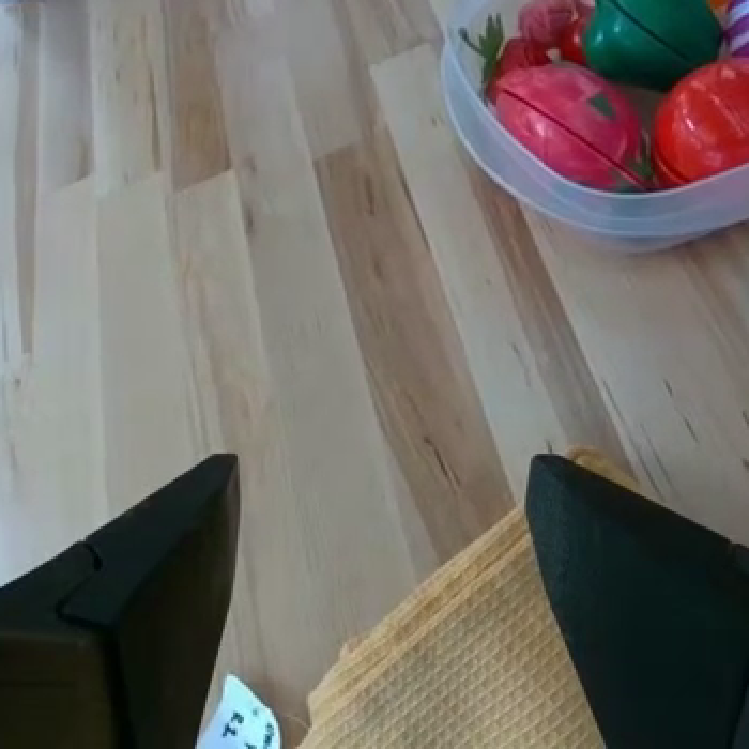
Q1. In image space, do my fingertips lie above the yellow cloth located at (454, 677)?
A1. Yes.

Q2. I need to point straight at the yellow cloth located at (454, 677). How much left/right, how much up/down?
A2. Right by 2.7 cm / down by 10.7 cm.

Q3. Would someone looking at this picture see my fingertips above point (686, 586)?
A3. Yes.

